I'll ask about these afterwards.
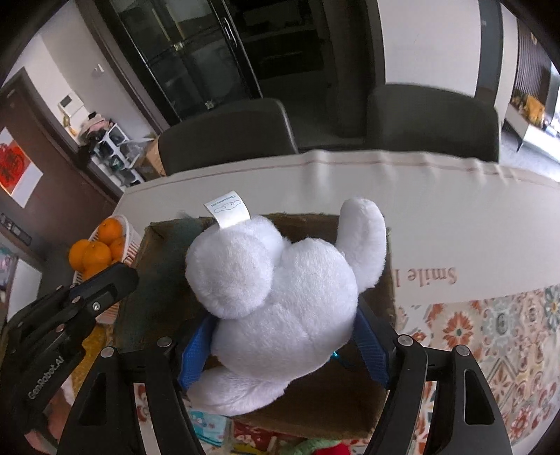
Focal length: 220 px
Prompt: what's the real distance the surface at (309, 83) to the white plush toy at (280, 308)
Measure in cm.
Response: 282.0

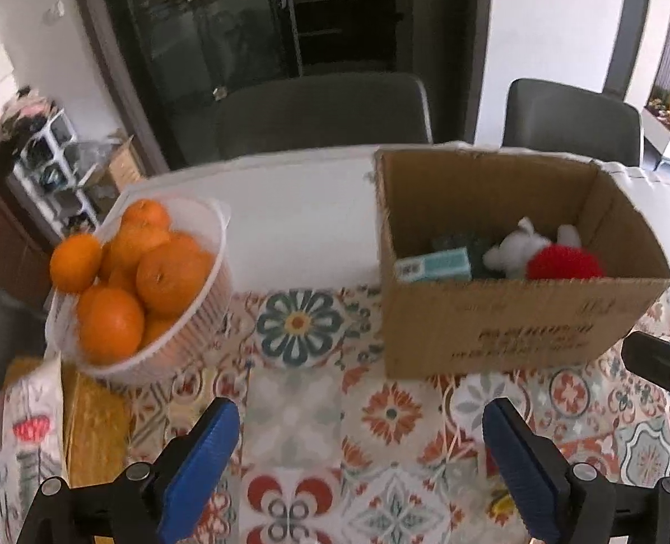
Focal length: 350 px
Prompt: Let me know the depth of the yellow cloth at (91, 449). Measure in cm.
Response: 23.5

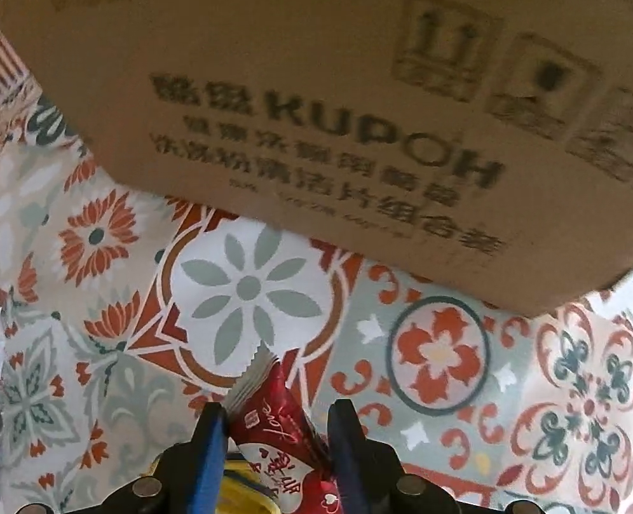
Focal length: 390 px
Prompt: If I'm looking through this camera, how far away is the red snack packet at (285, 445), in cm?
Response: 10.2

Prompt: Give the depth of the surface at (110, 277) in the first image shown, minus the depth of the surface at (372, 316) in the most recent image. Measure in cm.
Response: -7.4

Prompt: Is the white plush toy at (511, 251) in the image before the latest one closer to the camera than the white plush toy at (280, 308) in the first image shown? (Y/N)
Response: N.

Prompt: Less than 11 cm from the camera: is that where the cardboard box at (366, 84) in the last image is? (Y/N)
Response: Y.

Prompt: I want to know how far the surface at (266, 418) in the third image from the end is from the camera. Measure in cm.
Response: 11.6

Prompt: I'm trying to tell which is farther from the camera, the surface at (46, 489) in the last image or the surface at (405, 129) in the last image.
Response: surface at (46, 489) in the last image

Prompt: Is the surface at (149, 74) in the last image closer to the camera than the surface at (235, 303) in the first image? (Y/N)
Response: N.

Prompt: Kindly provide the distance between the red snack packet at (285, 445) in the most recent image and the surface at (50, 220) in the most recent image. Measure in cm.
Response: 19.5

